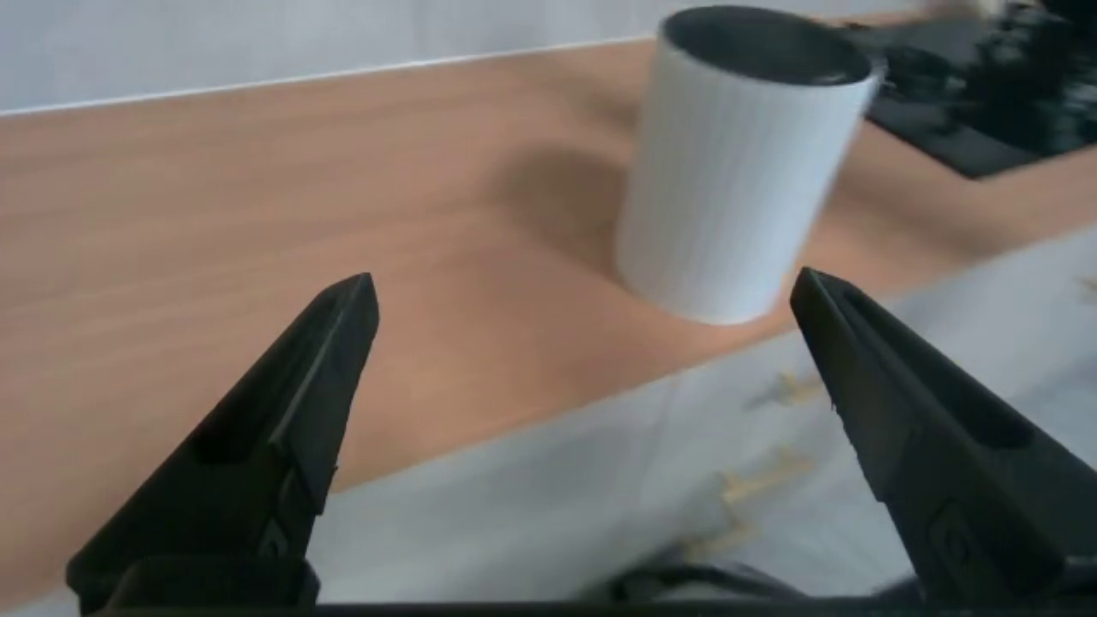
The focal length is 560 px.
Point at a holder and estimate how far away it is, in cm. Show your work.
Location: (737, 189)
Edges: (643, 117), (822, 204)
Size in pixels = √((822 - 643)² + (204 - 117)²) = 199 px
Real size ≈ 13.6 cm
Distance from the camera = focal length × real size / size in pixels = 560 × 13.6 / 199 = 38.3 cm
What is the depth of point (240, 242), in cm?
45.7
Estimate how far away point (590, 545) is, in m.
0.735
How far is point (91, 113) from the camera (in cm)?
57.8
